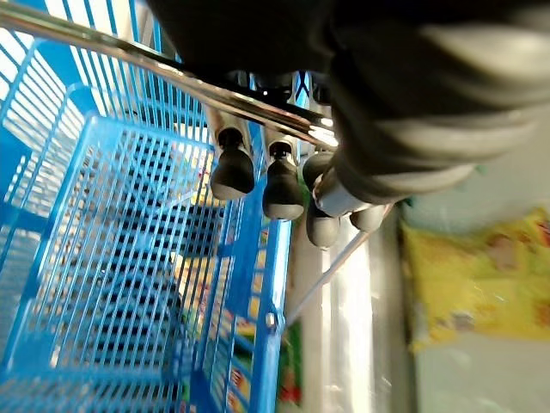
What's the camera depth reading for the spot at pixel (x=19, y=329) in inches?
Depth: 11.6 inches.
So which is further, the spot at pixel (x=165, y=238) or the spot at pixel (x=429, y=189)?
The spot at pixel (x=165, y=238), I'd say.
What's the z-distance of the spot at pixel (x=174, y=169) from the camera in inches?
Roughly 16.0 inches from the viewpoint.
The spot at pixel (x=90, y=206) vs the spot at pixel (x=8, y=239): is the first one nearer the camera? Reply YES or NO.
NO
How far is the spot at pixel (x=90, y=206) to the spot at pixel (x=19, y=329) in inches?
Roughly 6.2 inches.
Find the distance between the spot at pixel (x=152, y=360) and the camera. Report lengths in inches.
Its depth is about 13.7 inches.
